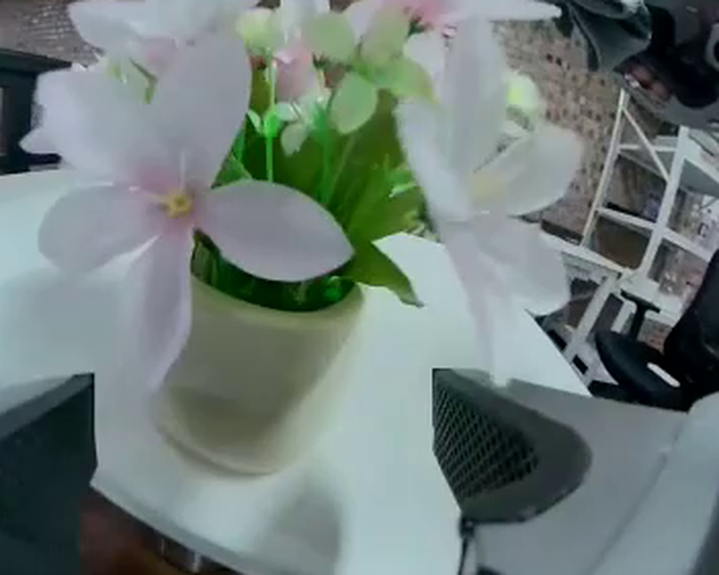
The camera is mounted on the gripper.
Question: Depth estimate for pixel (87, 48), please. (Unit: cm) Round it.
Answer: ~138 centimeters

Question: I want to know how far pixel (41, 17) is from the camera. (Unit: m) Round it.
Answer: ~1.16 meters

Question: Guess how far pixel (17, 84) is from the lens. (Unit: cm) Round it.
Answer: ~28 centimeters

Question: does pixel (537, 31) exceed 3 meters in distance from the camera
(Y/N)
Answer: N

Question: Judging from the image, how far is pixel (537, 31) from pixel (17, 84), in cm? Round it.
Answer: ~249 centimeters

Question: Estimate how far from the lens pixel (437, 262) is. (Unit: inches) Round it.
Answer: ~21 inches

